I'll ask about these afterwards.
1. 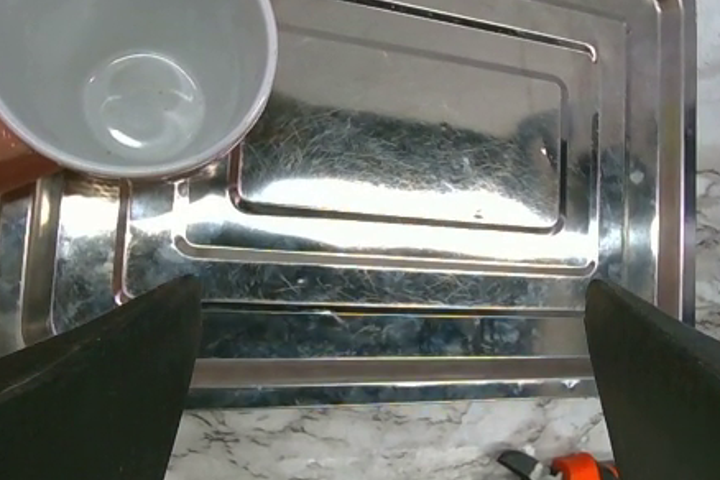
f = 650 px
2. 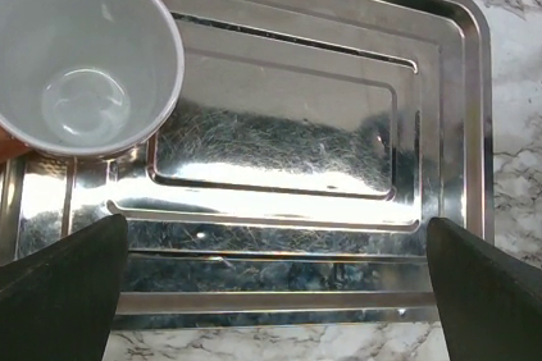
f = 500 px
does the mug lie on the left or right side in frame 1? Left.
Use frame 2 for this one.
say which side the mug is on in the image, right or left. Left.
